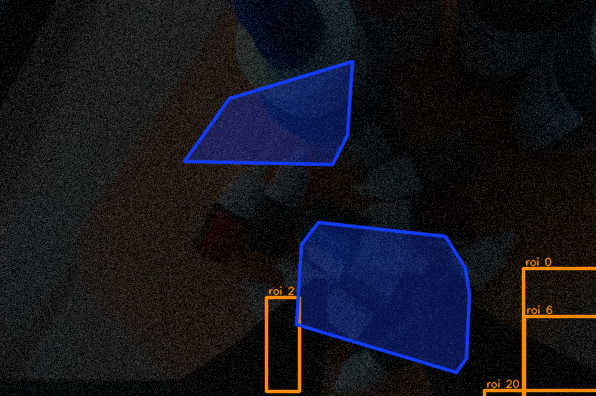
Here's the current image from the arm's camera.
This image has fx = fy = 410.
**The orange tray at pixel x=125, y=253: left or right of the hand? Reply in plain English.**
For alignment with the orange tray at pixel x=125, y=253, the direction of travel is left.

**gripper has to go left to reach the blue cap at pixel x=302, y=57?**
yes

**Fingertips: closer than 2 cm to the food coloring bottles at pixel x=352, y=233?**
no

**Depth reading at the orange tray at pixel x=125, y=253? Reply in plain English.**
From the viewpoint of this photo, the orange tray at pixel x=125, y=253 is 20.7 cm away.

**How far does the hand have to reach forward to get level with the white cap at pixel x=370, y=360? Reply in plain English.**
The gripper's remaining advance to be level with the white cap at pixel x=370, y=360 is 3.8 cm.

